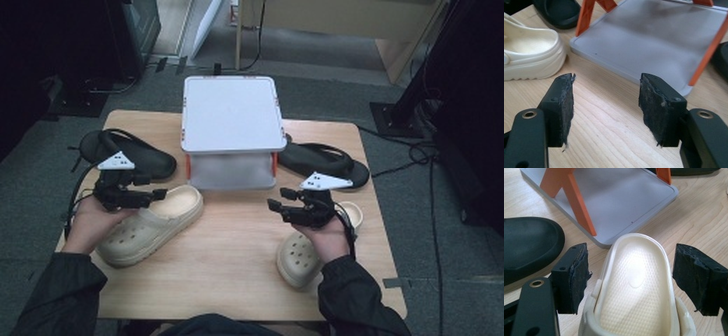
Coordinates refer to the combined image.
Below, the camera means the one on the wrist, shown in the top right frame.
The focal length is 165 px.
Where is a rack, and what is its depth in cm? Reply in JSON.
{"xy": [660, 35], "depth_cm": 31.2}
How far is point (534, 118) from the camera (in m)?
0.066
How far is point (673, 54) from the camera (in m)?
0.275
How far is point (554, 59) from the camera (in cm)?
28.7
